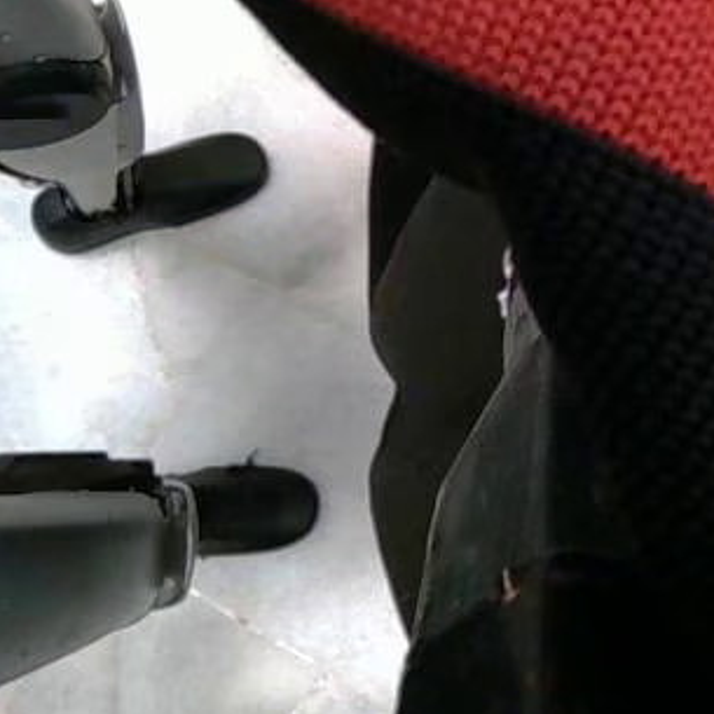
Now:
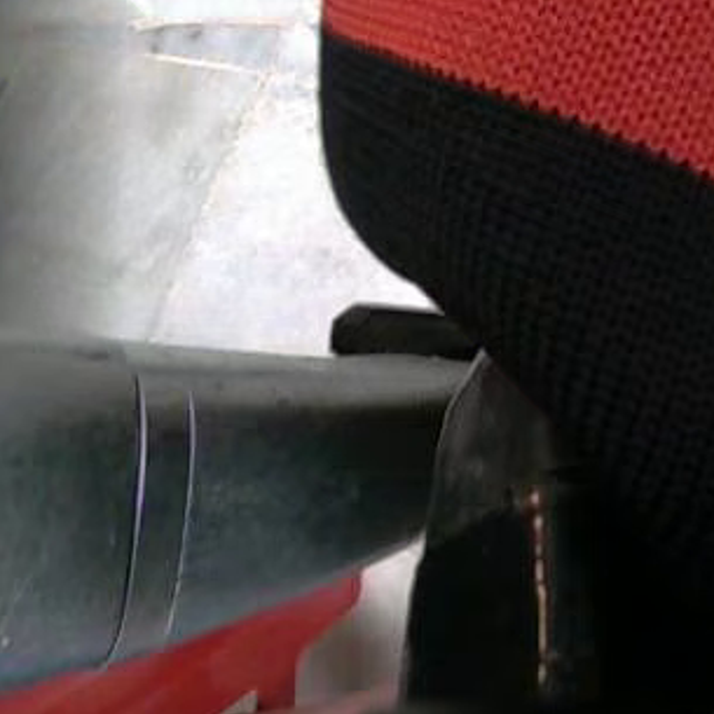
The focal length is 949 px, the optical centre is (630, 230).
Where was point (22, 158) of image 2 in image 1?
out of view
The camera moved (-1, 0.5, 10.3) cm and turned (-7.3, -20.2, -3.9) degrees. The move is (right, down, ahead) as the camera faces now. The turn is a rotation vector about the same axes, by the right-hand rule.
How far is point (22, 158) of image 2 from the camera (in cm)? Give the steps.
In image 1: out of view, so can't triangulate
Estimated depth ≈ 87.8 cm
